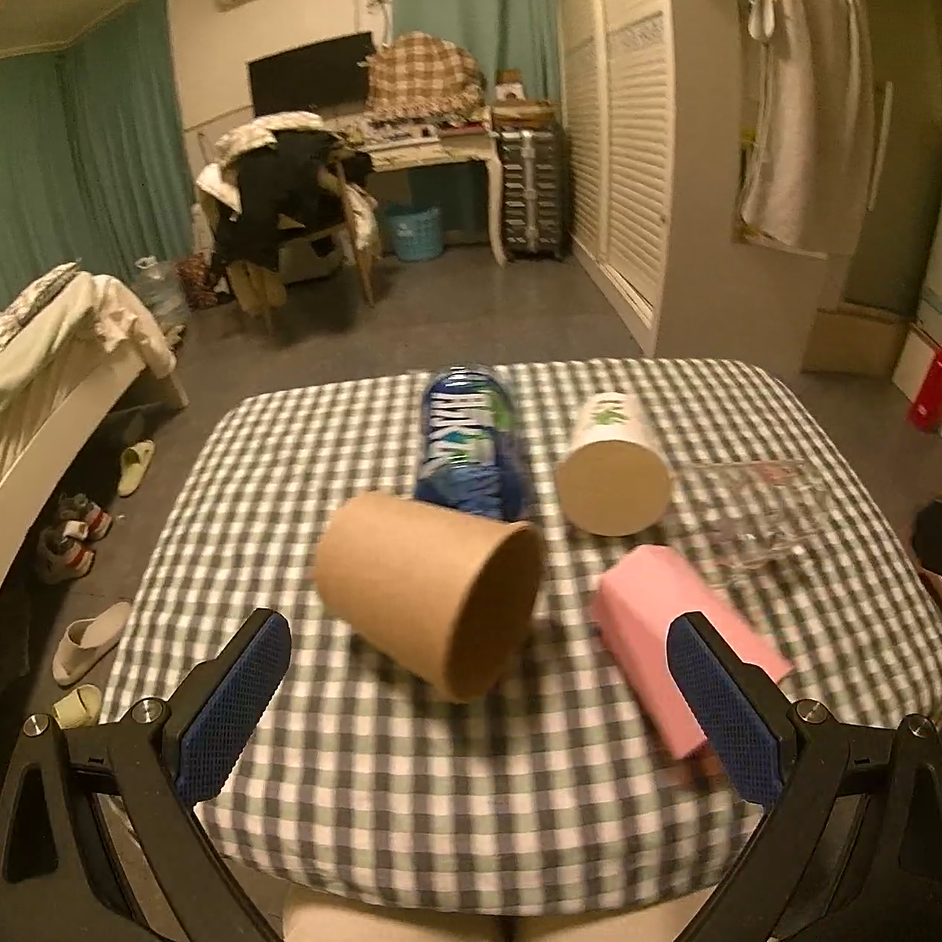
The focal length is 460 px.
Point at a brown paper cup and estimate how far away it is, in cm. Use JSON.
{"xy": [438, 587], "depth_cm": 17.0}
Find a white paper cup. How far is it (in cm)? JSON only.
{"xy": [612, 476], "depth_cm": 25.5}
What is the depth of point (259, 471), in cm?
34.8
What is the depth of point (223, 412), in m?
1.390
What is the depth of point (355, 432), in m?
0.375
